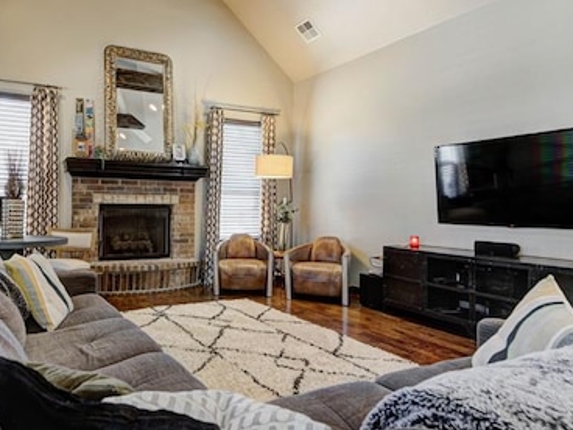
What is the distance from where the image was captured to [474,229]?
438 cm

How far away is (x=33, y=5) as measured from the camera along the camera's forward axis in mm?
4453

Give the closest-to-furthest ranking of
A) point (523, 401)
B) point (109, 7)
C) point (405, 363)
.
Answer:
point (523, 401) < point (405, 363) < point (109, 7)

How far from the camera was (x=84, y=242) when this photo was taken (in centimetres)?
433

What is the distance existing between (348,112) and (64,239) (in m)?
3.73

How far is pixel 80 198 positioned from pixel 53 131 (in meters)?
0.79

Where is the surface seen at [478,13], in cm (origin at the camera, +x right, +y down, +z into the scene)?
(166, -180, 433)

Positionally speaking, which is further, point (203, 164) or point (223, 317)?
point (203, 164)

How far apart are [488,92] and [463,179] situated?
784mm

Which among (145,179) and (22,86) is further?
(145,179)

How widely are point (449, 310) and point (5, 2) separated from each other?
5.39 metres

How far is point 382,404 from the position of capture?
765 mm

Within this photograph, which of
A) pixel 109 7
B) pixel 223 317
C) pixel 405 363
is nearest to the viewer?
pixel 405 363

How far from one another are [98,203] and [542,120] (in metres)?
4.29

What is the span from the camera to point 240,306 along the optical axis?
447 cm

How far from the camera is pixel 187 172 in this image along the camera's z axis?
527 centimetres

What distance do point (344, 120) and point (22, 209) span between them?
391cm

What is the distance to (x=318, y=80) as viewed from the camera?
607cm

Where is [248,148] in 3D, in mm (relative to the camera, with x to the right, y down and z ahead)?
(-568, -910, 6061)

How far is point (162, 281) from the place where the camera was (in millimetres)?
5250

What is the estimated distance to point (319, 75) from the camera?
6.05 m

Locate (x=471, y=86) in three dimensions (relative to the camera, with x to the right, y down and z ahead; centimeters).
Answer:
(162, -117, 441)

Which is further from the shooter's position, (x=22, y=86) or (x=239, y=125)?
(x=239, y=125)
